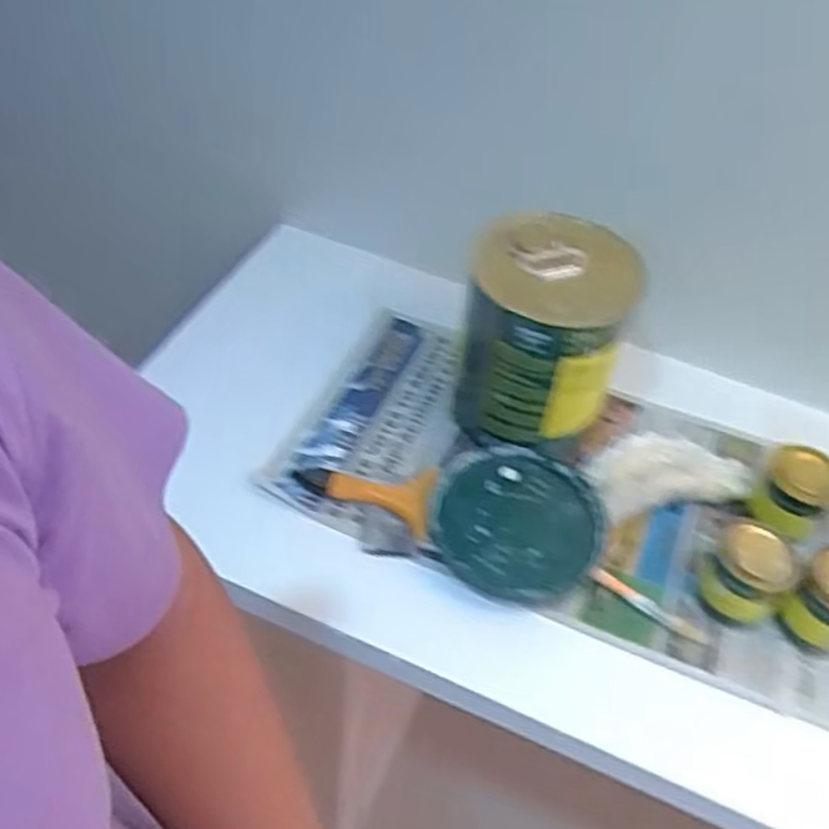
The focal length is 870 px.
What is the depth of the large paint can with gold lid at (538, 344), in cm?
87.6
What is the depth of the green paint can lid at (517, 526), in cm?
84.3
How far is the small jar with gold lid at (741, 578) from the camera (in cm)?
79.5
